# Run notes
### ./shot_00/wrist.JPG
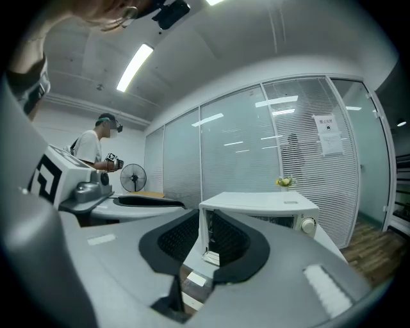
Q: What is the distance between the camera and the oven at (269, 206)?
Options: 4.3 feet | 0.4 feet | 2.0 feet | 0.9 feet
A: 0.9 feet
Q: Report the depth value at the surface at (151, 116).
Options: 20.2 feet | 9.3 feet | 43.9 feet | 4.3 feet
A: 9.3 feet
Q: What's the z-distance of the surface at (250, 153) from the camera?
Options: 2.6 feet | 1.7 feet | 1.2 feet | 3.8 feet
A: 3.8 feet
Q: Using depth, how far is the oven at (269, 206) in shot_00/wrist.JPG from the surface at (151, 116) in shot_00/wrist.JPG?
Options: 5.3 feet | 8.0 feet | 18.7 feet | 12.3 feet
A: 12.3 feet
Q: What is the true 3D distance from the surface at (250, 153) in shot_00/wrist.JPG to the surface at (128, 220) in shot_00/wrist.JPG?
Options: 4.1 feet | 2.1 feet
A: 4.1 feet
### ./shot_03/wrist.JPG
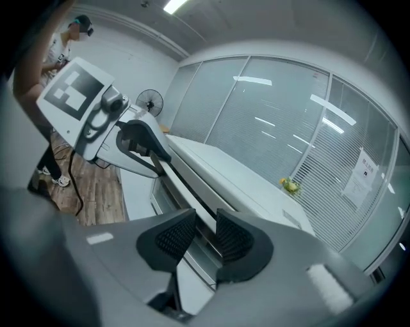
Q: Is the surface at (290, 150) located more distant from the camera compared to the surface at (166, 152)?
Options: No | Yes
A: Yes
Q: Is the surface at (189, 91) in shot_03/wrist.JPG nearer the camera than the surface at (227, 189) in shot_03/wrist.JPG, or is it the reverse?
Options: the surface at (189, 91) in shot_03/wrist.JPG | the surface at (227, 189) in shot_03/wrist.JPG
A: the surface at (227, 189) in shot_03/wrist.JPG
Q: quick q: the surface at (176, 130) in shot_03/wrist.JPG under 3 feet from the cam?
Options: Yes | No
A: No
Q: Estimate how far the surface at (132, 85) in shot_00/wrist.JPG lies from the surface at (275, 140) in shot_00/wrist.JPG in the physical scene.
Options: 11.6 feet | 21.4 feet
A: 11.6 feet
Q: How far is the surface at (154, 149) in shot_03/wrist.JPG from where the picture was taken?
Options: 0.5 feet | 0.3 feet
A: 0.5 feet
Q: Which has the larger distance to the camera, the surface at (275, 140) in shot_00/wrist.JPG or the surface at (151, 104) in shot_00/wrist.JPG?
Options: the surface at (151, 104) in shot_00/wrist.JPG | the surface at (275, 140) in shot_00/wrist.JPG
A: the surface at (151, 104) in shot_00/wrist.JPG
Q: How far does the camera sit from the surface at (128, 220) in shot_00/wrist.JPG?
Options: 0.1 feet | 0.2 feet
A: 0.2 feet
